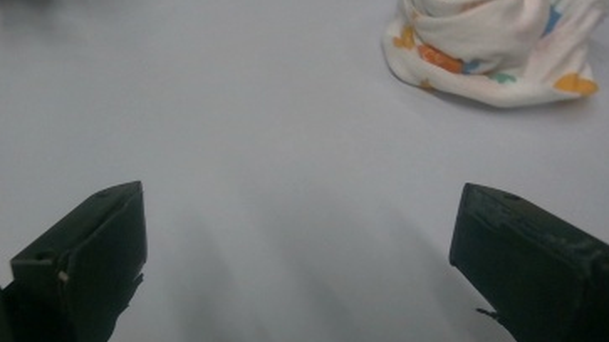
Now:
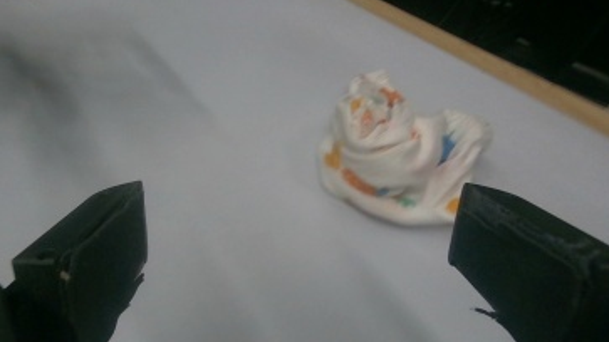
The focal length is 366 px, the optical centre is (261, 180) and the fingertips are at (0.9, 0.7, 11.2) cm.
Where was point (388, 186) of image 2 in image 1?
[480, 57]
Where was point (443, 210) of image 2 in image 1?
[553, 87]
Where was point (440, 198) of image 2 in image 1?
[548, 73]
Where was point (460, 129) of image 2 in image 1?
out of view
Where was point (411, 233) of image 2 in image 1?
[510, 117]
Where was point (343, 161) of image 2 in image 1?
[419, 36]
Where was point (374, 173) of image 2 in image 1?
[463, 39]
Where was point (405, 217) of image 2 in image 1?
[502, 95]
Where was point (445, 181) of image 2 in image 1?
[553, 55]
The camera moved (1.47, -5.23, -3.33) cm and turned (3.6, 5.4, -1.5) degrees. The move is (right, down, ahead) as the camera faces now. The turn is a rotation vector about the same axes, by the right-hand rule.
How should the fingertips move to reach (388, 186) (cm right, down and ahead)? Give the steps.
Same point in image 1: (480, 57)
Lens distortion: small
With the camera's turn undone = (480, 57) rotated by (-3.6, -5.4, 1.5) degrees = (435, 92)
Shift in y = 92 − 186 = -94 px
Pixels from centre = 92 − 180 = -88 px
Depth = (focal length × move down − pixels from centre × move ahead) / shift = (366 × (-5.23) − (-88) × (-3.33)) / (-94) = (-1914.18 − 293.04) / (-94) = -2207.22 / (-94) = 23.5 cm
Right of the camera = (x − centre x) × depth / focal length = (388 − 261) × 23.5 / 366 = 8.2 cm
Down from the camera = (y − centre y) × depth / focal length = (186 − 180) × 23.5 / 366 = 0.4 cm
From the fingertips = (right, down, depth) − fingertips = (8.2, 0.4, 23.5) − (0.9, 0.7, 11.2) = (7.3, -0.3, 12.3) cm
Between the fingers? no
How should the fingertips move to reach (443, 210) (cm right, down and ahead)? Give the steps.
Same point in image 1: (553, 87)
Lens distortion: small
With the camera's turn undone = (553, 87) rotated by (-3.6, -5.4, 1.5) degrees = (499, 123)
Shift in y = 123 − 210 = -87 px
Pixels from centre = 123 − 180 = -57 px
Depth = (focal length × move down − pixels from centre × move ahead) / shift = (366 × (-5.23) − (-57) × (-3.33)) / (-87) = (-1914.18 − 189.81) / (-87) = -2103.99 / (-87) = 24.2 cm
Right of the camera = (x − centre x) × depth / focal length = (443 − 261) × 24.2 / 366 = 12.0 cm
Down from the camera = (y − centre y) × depth / focal length = (210 − 180) × 24.2 / 366 = 2.0 cm
From the fingertips = (right, down, depth) − fingertips = (12.0, 2.0, 24.2) − (0.9, 0.7, 11.2) = (11.1, 1.3, 13.0) cm
Between the fingers? no
